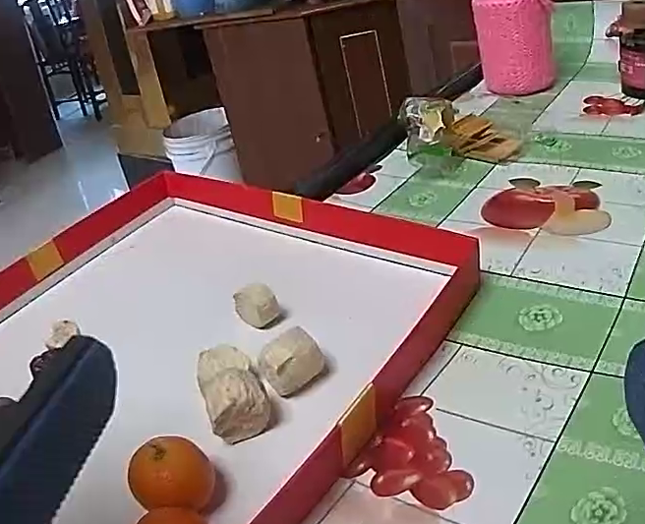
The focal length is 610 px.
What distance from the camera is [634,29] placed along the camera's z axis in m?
0.493

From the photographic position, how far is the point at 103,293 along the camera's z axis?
1.234 feet

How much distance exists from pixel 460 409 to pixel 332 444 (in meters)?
0.064

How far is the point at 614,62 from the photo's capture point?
59.5 cm

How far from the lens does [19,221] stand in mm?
2616

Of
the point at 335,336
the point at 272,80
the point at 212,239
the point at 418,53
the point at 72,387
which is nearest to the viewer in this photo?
the point at 72,387

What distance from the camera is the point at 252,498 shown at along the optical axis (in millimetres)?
233

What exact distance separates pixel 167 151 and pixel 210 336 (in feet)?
6.262

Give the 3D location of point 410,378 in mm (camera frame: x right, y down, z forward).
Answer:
(40, 55, 275)

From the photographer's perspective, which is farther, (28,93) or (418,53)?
(28,93)

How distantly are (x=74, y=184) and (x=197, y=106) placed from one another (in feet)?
3.451

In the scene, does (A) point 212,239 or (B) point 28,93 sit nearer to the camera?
(A) point 212,239

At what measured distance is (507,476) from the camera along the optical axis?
0.724 ft

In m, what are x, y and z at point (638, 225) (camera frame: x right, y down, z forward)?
(0.193, -0.018, 0.336)

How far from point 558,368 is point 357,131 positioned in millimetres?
1478

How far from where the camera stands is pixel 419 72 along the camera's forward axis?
156.4 cm

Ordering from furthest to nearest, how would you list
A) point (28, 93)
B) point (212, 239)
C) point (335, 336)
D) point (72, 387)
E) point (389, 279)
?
point (28, 93), point (212, 239), point (389, 279), point (335, 336), point (72, 387)

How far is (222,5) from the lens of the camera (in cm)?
162.4

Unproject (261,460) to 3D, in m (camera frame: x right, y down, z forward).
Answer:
(-0.027, 0.085, 0.249)

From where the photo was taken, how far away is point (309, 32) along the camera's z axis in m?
1.508

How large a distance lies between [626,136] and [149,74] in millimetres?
1979
